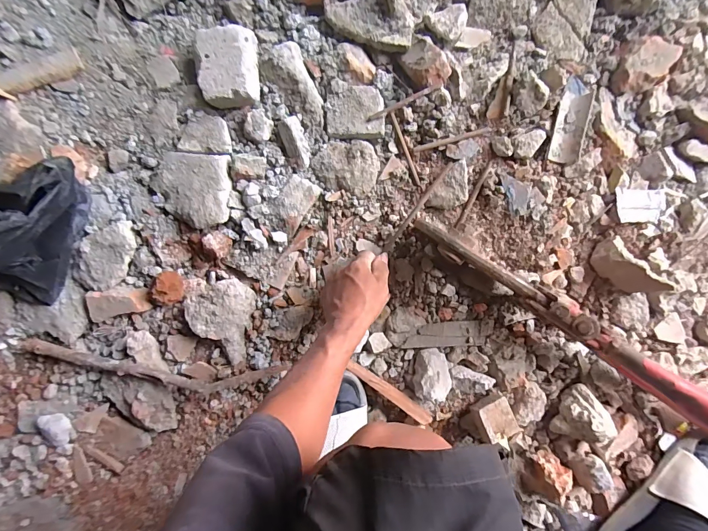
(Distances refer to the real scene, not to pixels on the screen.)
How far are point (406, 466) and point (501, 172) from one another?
46.3 centimetres

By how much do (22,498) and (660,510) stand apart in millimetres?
942

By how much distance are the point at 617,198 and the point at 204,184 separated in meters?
0.588

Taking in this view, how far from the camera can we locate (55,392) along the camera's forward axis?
519mm

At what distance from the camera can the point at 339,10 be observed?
513 mm

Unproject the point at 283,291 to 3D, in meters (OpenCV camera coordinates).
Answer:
(-0.100, 0.038, 0.515)

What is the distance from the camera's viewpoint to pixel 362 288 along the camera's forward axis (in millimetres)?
428

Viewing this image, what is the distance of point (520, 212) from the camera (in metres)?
0.517

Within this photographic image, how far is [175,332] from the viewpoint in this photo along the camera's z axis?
51.5cm

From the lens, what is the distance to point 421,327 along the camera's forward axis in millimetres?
525

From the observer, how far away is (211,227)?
1.662ft

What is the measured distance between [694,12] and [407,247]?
0.537 meters

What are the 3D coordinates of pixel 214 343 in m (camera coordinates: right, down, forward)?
(-0.200, 0.111, 0.513)

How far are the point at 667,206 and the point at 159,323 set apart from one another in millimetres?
770

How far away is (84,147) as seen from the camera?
50.4cm

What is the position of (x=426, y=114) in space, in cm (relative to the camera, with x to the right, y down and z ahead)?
(10.5, -21.8, 51.8)

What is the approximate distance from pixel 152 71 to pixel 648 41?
2.310 feet

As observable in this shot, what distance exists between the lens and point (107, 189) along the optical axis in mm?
505
